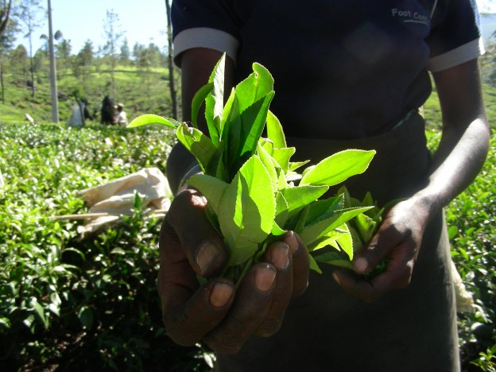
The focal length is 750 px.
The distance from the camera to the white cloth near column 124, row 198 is 2.59 m.
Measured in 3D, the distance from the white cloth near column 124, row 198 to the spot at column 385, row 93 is 1.22 m.
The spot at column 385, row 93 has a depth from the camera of 1.64 m.
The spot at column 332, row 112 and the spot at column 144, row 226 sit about 1.10 m from each other.
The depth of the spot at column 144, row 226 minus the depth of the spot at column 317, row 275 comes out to 0.93 m.
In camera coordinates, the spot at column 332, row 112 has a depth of 1.61 m.
